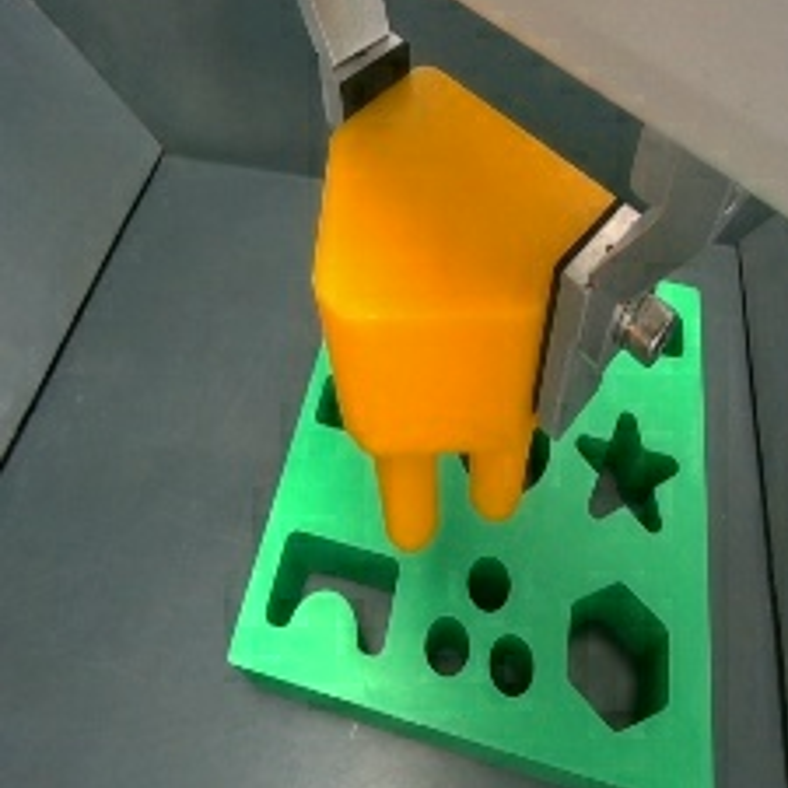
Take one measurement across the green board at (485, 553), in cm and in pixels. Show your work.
True size: about 23.1 cm
Endpoints: (261, 559), (706, 549)
Size in pixels = sqrt((706 - 261)^2 + (559 - 549)^2) = 445 px
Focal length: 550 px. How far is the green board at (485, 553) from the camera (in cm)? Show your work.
Depth = focal length * true size / size in pixels = 550 * 23.1 / 445 = 28.6 cm
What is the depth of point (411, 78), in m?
0.153
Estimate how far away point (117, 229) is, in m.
0.447
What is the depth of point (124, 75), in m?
0.451
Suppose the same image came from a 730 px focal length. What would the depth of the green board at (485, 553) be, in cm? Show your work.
Depth = focal length * true size / size in pixels = 730 * 23.1 / 445 = 37.9 cm
